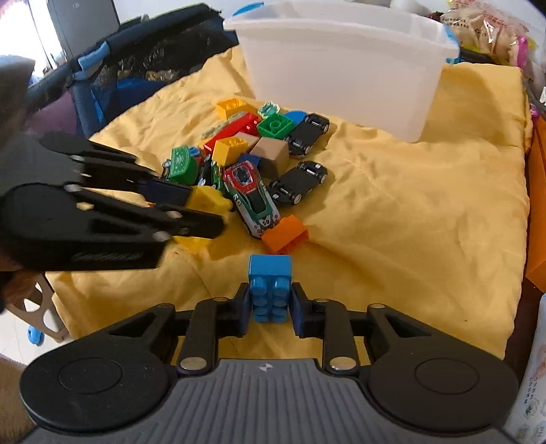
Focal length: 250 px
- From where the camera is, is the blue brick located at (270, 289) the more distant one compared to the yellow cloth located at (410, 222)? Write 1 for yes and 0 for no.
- 0
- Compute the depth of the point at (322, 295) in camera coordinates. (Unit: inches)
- 6.7 in
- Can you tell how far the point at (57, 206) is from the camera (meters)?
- 0.092 m
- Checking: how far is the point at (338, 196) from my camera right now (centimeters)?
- 22.0 cm
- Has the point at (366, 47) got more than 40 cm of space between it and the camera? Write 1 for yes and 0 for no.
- 0
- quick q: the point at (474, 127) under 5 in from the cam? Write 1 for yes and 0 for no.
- 0
